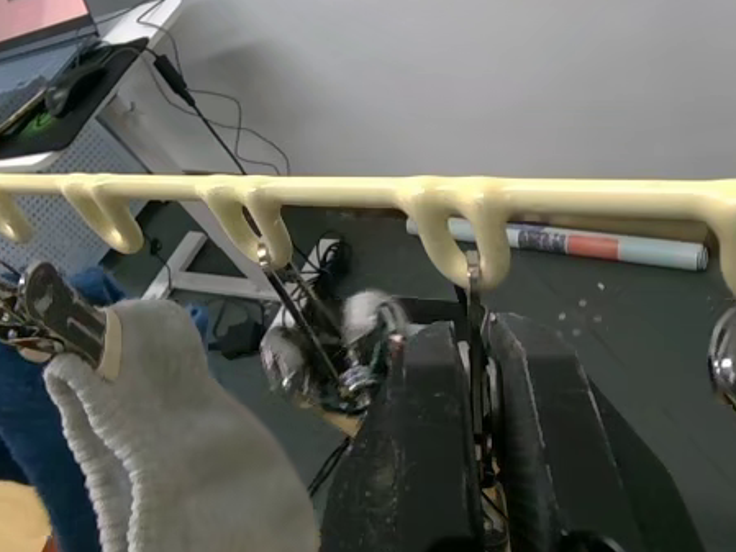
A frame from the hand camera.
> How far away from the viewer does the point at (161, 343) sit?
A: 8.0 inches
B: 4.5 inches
A
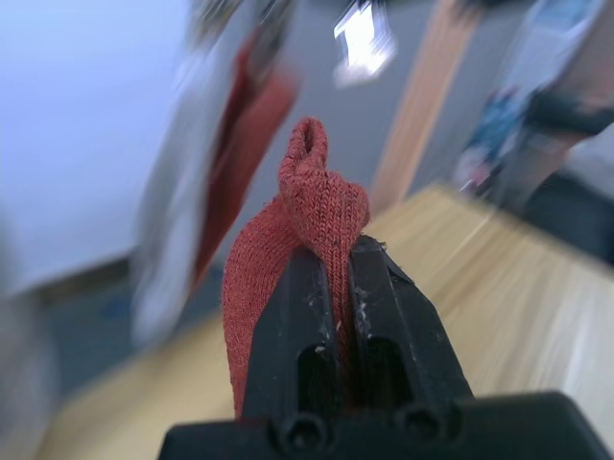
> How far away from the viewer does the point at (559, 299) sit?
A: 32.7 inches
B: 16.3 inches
B
